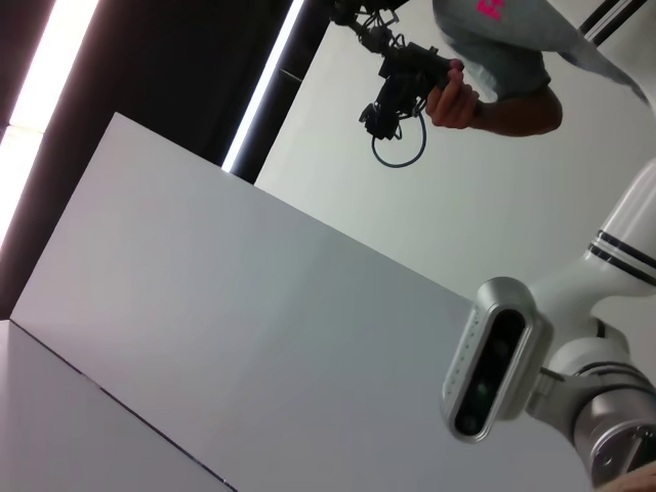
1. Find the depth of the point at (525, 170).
approximately 2.55 m
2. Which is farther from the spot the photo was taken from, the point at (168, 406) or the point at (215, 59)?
the point at (215, 59)
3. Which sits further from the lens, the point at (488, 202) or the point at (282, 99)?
the point at (282, 99)
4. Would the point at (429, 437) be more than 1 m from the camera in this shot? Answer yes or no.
no
